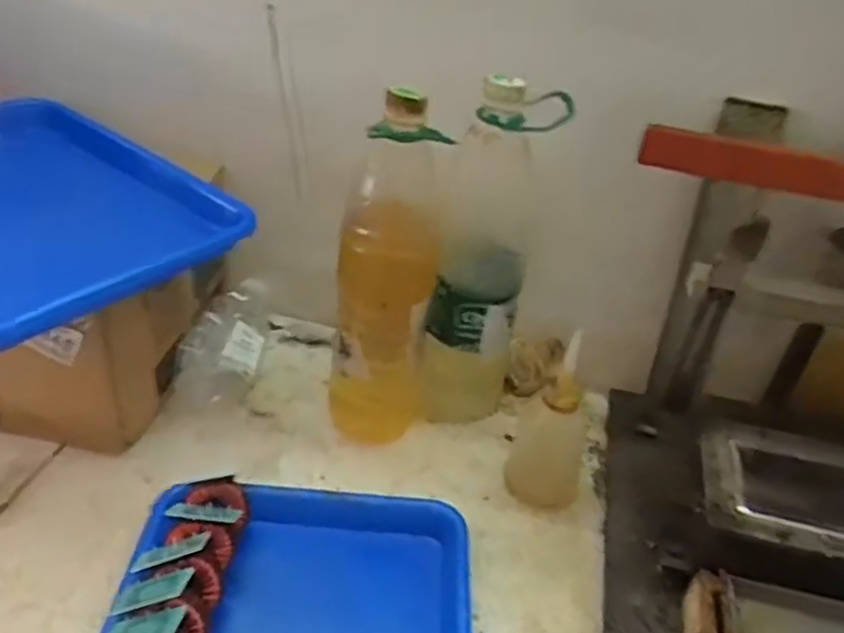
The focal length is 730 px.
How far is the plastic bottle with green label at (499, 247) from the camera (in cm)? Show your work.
Opposite edges: (524, 79), (434, 421)
Real size ≈ 31.2 cm
Apparent size = sqrt((524 - 434)^2 + (421 - 79)^2) = 354 px
Depth = focal length * real size / apparent size = 730 * 31.2 / 354 = 64.3 cm
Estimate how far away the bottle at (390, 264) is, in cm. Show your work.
Opposite edges: (408, 89), (365, 443)
Real size ≈ 29.3 cm
Apparent size = sqrt((408 - 365)^2 + (443 - 89)^2) = 357 px
Depth = focal length * real size / apparent size = 730 * 29.3 / 357 = 59.9 cm
